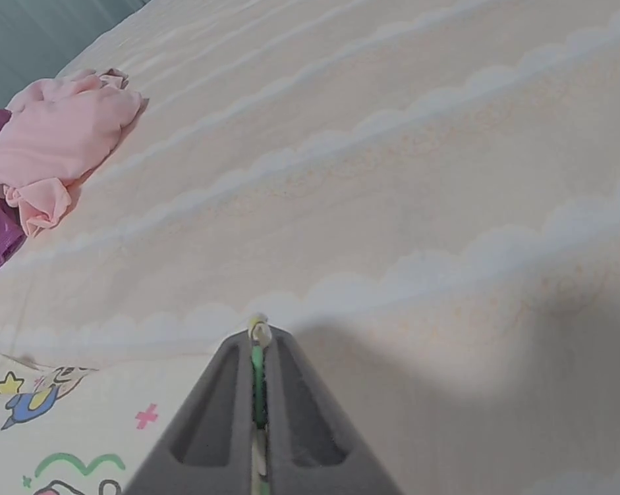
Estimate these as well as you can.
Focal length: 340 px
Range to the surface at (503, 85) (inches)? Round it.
5 inches
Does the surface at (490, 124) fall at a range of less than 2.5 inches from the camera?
No
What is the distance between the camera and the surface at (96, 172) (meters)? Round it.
0.28 meters
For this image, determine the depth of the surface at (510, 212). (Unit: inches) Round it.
4 inches
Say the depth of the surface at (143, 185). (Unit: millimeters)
225 millimeters
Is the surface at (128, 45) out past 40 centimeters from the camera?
Yes
